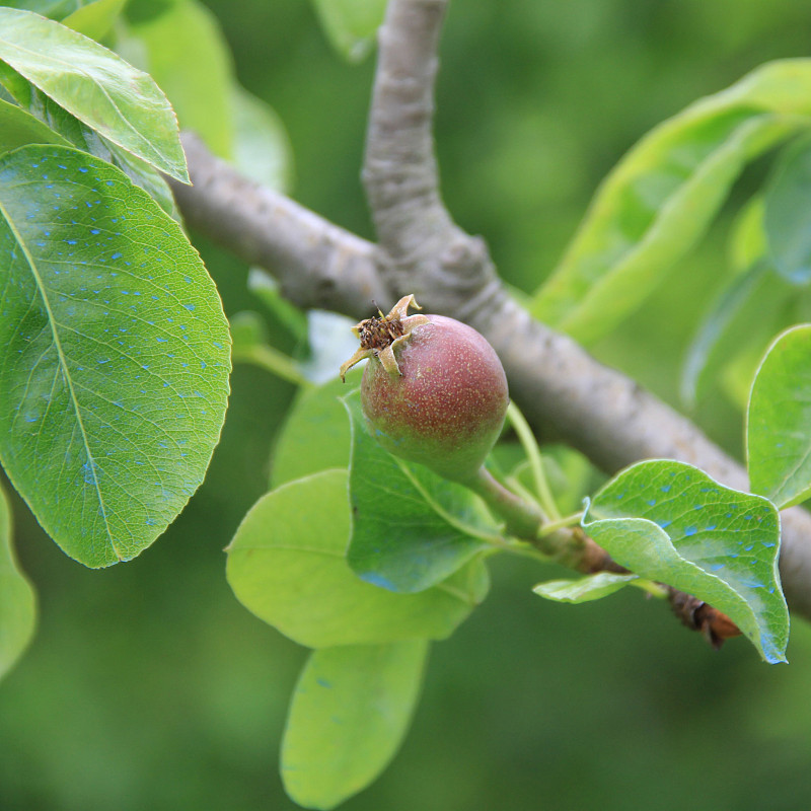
<question>Tell me the width of the fruit stem seen at <534, 526> in the real world. Measure in millimeters.</question>
<answer>5 mm</answer>
<question>Would the unripe pear seen at <433, 391> make it through a 9 mm-wide passage? (Y/N)</question>
<answer>N</answer>
<question>Can I get the width of the large green leaf seen at <323, 578>? Measure in millimeters.</question>
<answer>31 mm</answer>
<question>Not the pixel distance, the real one: how far is the large green leaf seen at <323, 578> from the unripe pear seen at <433, 391>? Measure in millimeters.</question>
<answer>56 mm</answer>
<question>How much length does the fruit stem seen at <534, 526> have? Measure in millimeters.</question>
<answer>32 mm</answer>
<question>Out of the large green leaf seen at <323, 578> and the unripe pear seen at <433, 391>, which is closer in?</question>
<answer>The unripe pear</answer>
